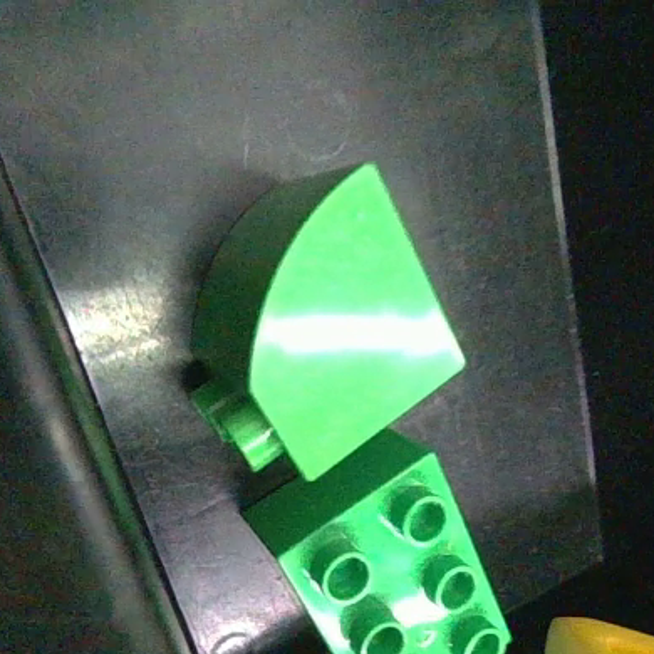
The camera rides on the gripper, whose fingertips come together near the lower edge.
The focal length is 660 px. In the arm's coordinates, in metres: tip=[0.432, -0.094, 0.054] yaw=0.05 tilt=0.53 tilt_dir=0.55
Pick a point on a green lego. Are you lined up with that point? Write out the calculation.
Green lego: at (369, 540)
Spot straight below the gripper: (309, 602)
Error right in the image ≈ 0.011 m
Error up in the image ≈ 0.009 m
Image right, in the arm's axes = (cos(yaw), sin(yaw)) = (cos(0.05), sin(0.05)) = (0.999, 0.050)
Image up, in the arm's axes = (-sin(yaw), cos(yaw)) = (-0.050, 0.999)
Move = error right · image right + error up · image up = 0.011 · (0.999, 0.050) + 0.009 · (-0.050, 0.999) = (0.011, 0.010) m
New position = tip + move = (0.432, -0.094) + (0.011, 0.010) = (0.443, -0.084) m
Length of the move = √(0.011² + 0.010²) = 0.015 m
Lined up (within 0.02 m)? 0.015 < 0.02, so yes
